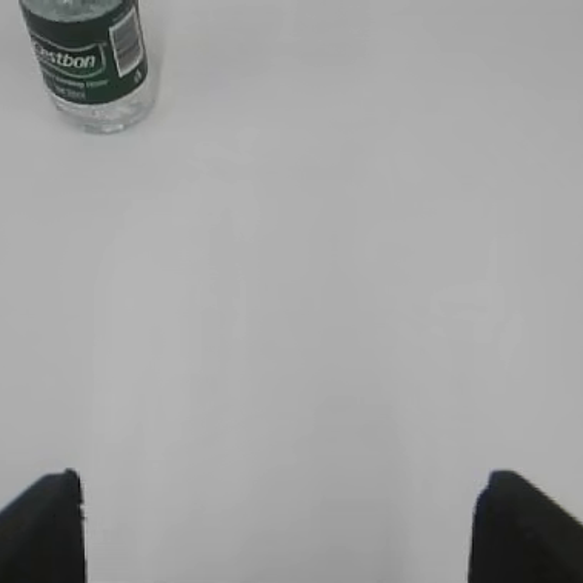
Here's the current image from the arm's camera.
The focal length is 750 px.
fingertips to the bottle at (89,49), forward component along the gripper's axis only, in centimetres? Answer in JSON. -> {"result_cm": 34.4}
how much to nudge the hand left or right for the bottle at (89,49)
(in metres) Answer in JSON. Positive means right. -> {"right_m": -0.093}
